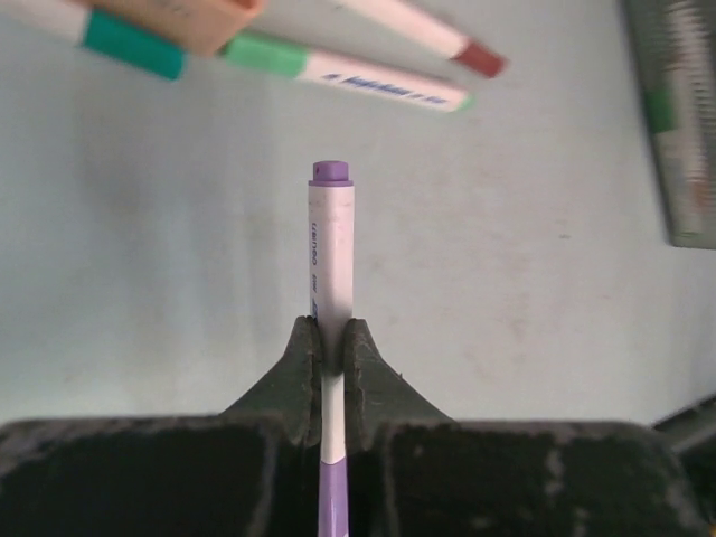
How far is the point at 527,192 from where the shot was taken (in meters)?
0.282

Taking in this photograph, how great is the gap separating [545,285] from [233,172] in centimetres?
20.7

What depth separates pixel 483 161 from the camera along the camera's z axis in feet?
0.852

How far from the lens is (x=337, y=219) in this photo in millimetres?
134

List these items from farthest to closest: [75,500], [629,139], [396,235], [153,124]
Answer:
[629,139]
[396,235]
[153,124]
[75,500]

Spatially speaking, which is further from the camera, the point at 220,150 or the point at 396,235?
the point at 396,235

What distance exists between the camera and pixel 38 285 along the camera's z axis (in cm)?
14.8

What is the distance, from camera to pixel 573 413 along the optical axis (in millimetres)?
330

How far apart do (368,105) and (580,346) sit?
0.222m

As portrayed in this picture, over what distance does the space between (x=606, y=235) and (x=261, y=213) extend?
25.6 cm

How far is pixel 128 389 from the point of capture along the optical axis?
0.165 m

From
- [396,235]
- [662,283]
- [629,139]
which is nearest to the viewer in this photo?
[396,235]

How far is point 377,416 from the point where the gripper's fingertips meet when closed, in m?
0.075

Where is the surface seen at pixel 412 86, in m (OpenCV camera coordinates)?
(0.024, -0.081, 0.215)

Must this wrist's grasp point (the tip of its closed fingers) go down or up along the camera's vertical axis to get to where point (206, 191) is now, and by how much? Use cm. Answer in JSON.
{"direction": "up", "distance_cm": 4.7}

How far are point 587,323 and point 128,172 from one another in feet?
0.980

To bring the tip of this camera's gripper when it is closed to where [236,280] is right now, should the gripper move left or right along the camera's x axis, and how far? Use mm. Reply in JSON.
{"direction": "left", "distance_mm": 41}

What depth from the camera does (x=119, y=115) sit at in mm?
157

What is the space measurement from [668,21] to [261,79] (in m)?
0.299

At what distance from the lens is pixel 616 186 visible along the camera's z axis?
0.338 m

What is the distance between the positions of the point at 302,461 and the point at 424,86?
0.666 ft

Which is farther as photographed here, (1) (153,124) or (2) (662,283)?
(2) (662,283)

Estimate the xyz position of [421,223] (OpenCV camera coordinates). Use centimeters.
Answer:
(3.1, -2.2, 23.7)

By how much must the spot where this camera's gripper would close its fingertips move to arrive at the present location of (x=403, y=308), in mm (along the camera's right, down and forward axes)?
(28, 1, 86)

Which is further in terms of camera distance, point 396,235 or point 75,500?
point 396,235

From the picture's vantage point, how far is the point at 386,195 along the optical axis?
22.4 cm

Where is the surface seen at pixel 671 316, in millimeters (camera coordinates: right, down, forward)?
(260, 39, 403)
